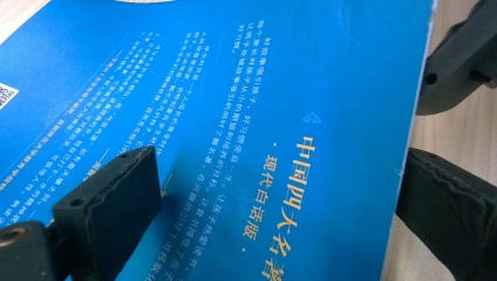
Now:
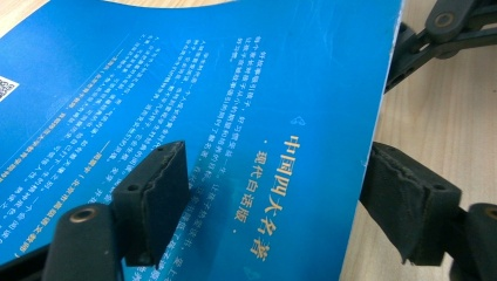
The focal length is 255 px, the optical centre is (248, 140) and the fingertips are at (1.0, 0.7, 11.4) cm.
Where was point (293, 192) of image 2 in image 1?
[309, 205]
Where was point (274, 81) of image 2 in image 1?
[282, 72]
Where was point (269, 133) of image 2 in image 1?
[278, 134]
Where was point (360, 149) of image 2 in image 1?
[392, 148]
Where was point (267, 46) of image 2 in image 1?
[272, 31]
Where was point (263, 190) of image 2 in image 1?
[274, 202]
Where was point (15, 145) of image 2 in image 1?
[13, 155]
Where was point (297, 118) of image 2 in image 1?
[310, 115]
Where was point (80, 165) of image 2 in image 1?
[78, 176]
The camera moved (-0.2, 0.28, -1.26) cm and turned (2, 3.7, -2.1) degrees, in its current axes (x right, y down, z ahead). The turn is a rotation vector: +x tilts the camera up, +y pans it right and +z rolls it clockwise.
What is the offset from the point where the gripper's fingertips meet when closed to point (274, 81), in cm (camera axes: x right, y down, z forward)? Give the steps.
In image 1: (282, 72)
Lens distortion: small
Corrected for the turn = (282, 72) rotated by (-2, -3.7, 2.1) degrees = (267, 83)
Disparity in x = 267 − 274 = -7 px, too small to triangulate
Depth ≈ 12.7 cm
Right of the camera = (x − centre x) × depth / focal length = (274 − 248) × 12.7 / 255 = 1.3 cm
Down from the camera = (y − centre y) × depth / focal length = (81 − 140) × 12.7 / 255 = -2.9 cm
Offset = (right, down, depth) − fingertips = (1.3, -2.9, 12.7) − (1.0, 0.7, 11.4) = (0.3, -3.6, 1.3) cm
Between the fingers? no
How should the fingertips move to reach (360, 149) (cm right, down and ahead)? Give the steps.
In image 1: (392, 148)
Lens distortion: small
Corrected for the turn = (392, 148) rotated by (-2, -3.7, 2.1) degrees = (371, 161)
Disparity in y = 161 − 149 = 12 px
Pixels from centre = 161 − 140 = 21 px
Depth = (focal length × move down − pixels from centre × move ahead) / disparity = (255 × 0.28 − 21 × (-1.26)) / 12 = (71.4 − (-26.46)) / 12 = 97.86 / 12 = 8.2 cm
Right of the camera = (x − centre x) × depth / focal length = (360 − 248) × 8.2 / 255 = 3.6 cm
Down from the camera = (y − centre y) × depth / focal length = (149 − 140) × 8.2 / 255 = 0.3 cm
Offset = (right, down, depth) − fingertips = (3.6, 0.3, 8.2) − (1.0, 0.7, 11.4) = (2.6, -0.4, -3.2) cm
Between the fingers? maybe
